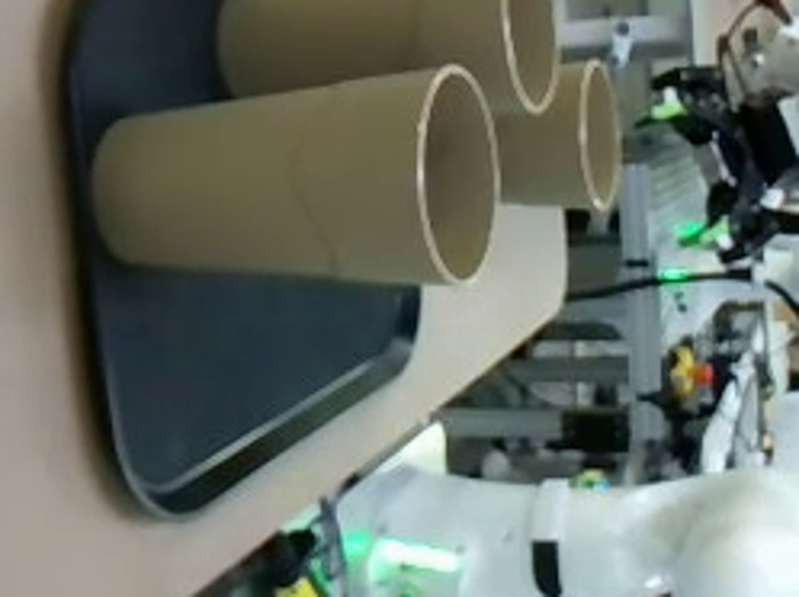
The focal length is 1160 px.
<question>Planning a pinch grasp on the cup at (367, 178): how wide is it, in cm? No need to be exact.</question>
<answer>7 centimeters.</answer>
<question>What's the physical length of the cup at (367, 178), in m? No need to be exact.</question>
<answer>0.17 meters.</answer>
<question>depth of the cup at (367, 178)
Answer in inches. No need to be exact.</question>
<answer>17 inches.</answer>
